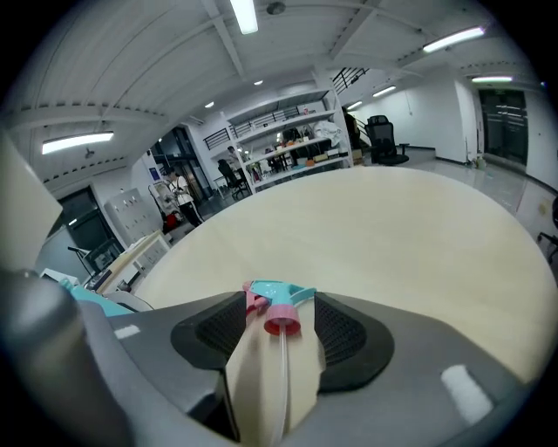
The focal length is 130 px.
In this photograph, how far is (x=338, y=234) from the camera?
0.209m

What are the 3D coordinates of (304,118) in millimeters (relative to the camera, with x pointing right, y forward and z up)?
(423, 1823, 1812)

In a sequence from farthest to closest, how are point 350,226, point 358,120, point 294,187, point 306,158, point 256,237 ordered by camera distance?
point 358,120 > point 306,158 > point 294,187 > point 256,237 > point 350,226

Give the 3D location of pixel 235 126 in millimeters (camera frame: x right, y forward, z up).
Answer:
(-879, 2213, 2027)

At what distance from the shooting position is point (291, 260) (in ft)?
0.646

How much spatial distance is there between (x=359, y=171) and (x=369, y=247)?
1.482ft

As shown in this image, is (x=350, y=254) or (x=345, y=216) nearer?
(x=350, y=254)

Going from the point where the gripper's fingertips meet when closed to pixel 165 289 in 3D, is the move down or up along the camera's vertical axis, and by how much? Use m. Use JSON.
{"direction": "down", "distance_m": 0.093}

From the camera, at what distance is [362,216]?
0.224m

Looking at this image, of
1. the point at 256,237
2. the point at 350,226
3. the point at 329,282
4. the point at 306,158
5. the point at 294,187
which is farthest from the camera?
the point at 306,158

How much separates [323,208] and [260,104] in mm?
2470

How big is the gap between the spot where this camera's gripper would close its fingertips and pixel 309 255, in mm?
101

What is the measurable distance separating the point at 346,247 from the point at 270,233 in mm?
163

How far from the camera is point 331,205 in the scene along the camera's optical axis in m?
0.306

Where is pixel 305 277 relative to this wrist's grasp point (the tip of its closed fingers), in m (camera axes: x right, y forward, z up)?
(0.041, 0.055, -0.012)

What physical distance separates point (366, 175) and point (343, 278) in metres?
0.440

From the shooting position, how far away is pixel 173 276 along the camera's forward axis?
270mm

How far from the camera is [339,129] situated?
6.148ft

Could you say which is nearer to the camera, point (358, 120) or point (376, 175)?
point (376, 175)

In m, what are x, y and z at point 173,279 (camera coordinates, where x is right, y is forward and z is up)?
(-0.257, 0.258, -0.129)

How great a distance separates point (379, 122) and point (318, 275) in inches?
110.16

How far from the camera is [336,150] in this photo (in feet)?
6.835

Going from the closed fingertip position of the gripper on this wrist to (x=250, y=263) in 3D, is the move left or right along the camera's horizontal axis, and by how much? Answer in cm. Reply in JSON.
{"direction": "left", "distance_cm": 4.4}

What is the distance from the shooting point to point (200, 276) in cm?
23.9

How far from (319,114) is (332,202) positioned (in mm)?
2429

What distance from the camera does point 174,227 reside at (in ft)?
11.605

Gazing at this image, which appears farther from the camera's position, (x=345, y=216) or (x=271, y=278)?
(x=345, y=216)
